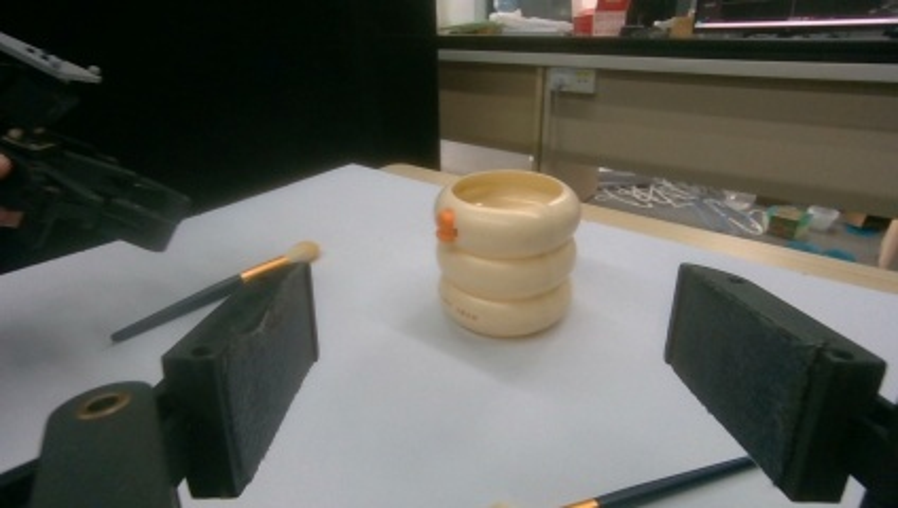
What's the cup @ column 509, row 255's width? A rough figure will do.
That'd be about 10 cm.

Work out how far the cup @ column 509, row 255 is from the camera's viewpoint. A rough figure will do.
Looks like 30 cm.

